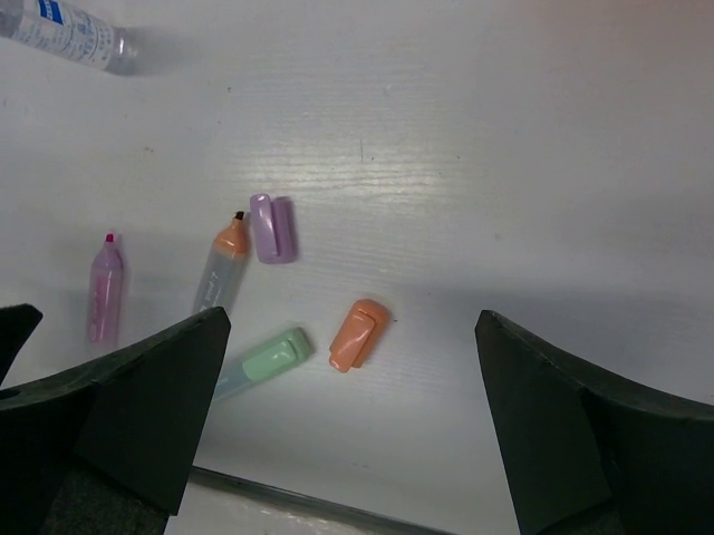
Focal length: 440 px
Prompt: With respect to the gripper, is the pen at <227, 259> located on the left or on the right?
Response: Left.

Prompt: What's the lateral misalignment of the orange cap at <363, 328> relative to the jaws in m?
Response: 0.003 metres right.

Prompt: Measured only along the gripper's pointing direction, how far away from the fingertips is the pen at <227, 259> in m?
Response: Approx. 0.108 metres.

Prompt: how far sideways is the pink highlighter from the tool tip
Report lengths in m.
Response: 0.193 metres left.

Prompt: Give the along-axis distance from the fingertip plane to the pink highlighter. Report lengths in m.
Response: Approx. 0.129 metres.

